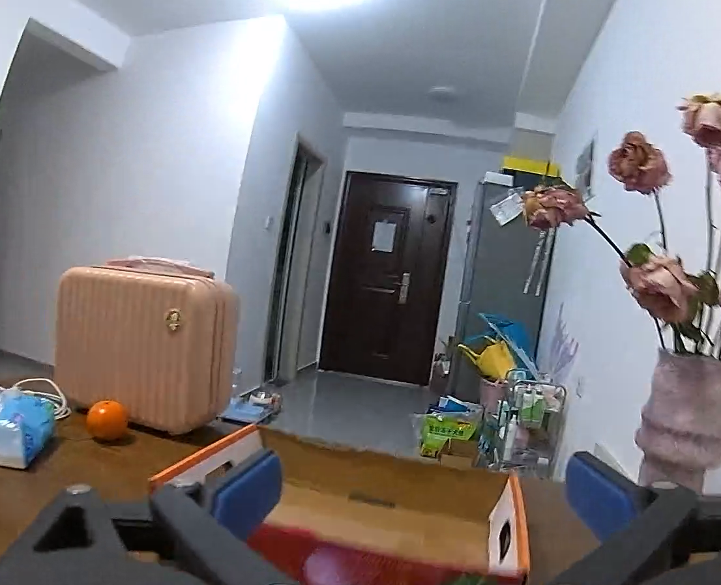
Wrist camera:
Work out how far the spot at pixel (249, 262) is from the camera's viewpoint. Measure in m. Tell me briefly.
Depth: 3.29m.

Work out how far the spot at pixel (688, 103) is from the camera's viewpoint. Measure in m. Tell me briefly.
Depth: 0.44m.

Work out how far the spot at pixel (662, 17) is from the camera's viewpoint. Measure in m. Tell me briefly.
Depth: 1.21m.

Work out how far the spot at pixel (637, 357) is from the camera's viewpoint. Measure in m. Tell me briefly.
Depth: 1.29m.

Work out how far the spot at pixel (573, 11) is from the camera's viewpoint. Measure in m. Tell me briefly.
Depth: 2.06m.

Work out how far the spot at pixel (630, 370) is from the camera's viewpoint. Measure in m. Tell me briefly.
Depth: 1.31m.

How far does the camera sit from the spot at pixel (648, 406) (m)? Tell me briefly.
Roughly 0.56m.

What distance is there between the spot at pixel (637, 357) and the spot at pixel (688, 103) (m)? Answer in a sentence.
The distance is about 1.05m.

